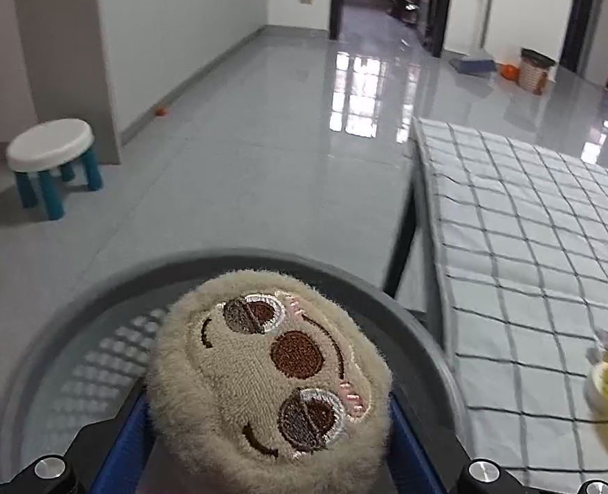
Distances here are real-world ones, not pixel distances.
Point [324, 323] and point [440, 191] are 34.2 centimetres apart.
From the viewpoint of this photo, point [424, 358] is 23.8 centimetres away.
Between point [337, 159] and point [333, 345], the greater distance from the camera belongs to point [337, 159].
Straight-line distance, point [333, 345] to point [321, 431]: 2.3 centimetres.
The distance between the lens and point [458, 28] is 256.6 centimetres.
